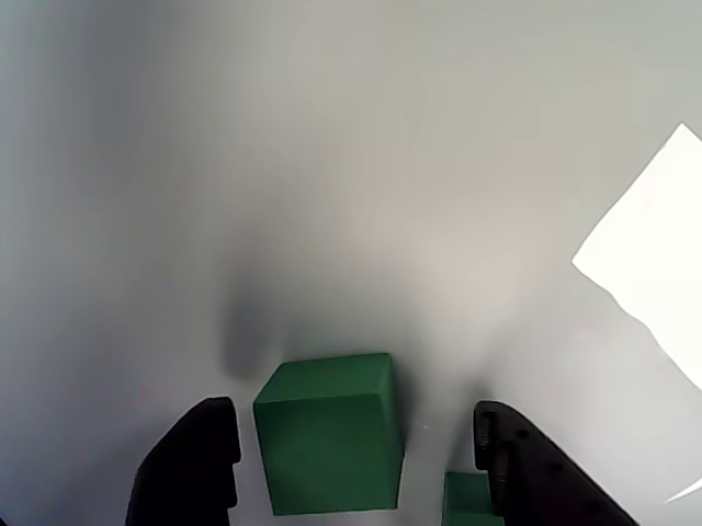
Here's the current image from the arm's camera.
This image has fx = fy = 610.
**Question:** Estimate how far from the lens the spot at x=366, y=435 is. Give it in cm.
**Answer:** The estimated depth of the spot at x=366, y=435 from the camera is 9.9 cm.

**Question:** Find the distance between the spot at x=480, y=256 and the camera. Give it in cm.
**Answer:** The distance between the lens and the spot at x=480, y=256 is 11.4 cm.

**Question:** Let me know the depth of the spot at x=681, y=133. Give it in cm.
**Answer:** In this image, the depth of the spot at x=681, y=133 is roughly 10.7 cm.

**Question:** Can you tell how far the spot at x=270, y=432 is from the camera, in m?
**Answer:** The spot at x=270, y=432 is at a depth of 0.099 m.

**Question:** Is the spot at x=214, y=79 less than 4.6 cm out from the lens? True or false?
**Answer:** False.

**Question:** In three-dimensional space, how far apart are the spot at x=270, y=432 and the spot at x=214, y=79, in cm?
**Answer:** distance from the spot at x=270, y=432 to the spot at x=214, y=79 is roughly 6.8 cm

